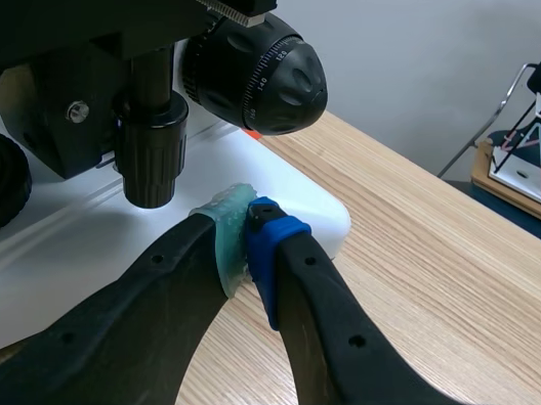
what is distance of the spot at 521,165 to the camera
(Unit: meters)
0.982 meters
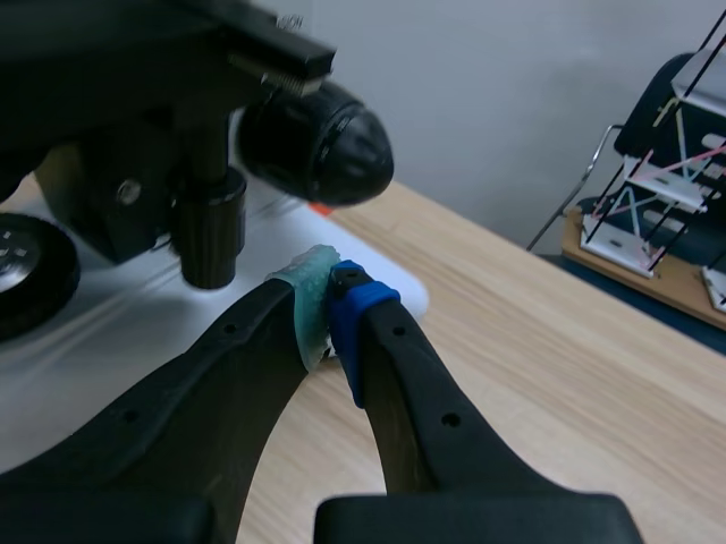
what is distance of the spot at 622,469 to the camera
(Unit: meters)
0.255 meters
